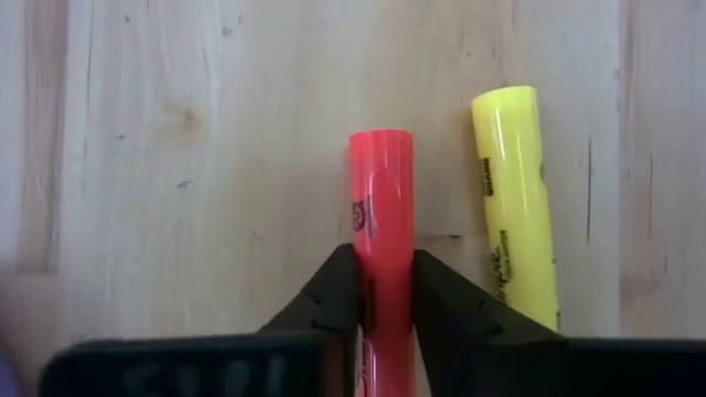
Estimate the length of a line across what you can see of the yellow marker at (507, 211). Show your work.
True size ≈ 1.8 cm
Edge pixels: (484, 214), (548, 207)
Size in the image = sqrt((548 - 484)^2 + (214 - 207)^2) = 64 px
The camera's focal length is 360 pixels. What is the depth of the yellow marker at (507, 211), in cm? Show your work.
Distance from the camera = focal length * true size / size in the image = 360 * 1.8 / 64 = 10.1 cm
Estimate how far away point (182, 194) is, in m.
0.105
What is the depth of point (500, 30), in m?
0.116
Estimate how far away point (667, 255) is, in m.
0.121
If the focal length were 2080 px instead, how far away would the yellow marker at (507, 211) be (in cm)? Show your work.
Distance from the camera = focal length * true size / size in the image = 2080 * 1.8 / 64 = 58.5 cm
